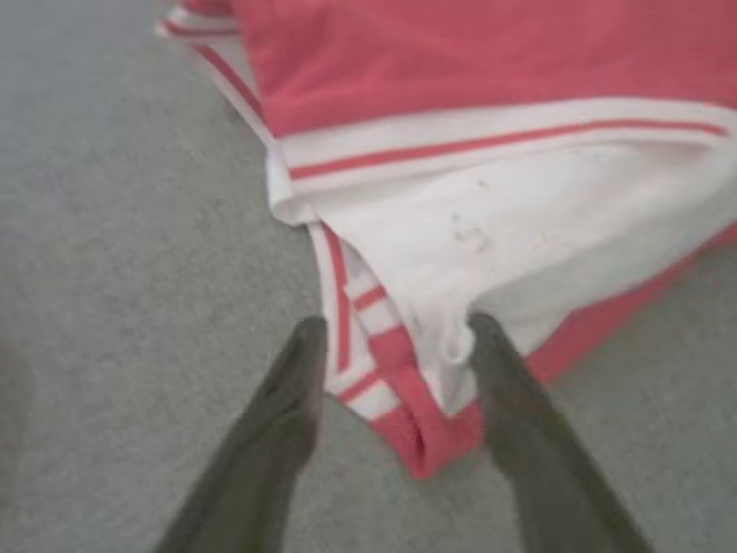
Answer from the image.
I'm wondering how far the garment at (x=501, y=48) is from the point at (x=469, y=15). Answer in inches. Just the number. 0.7
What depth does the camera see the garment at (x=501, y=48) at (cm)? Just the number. 16.1
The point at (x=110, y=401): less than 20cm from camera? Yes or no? Yes
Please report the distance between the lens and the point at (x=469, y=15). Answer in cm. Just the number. 16.5
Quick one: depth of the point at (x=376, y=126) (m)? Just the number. 0.146
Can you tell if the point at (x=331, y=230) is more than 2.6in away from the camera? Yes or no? Yes
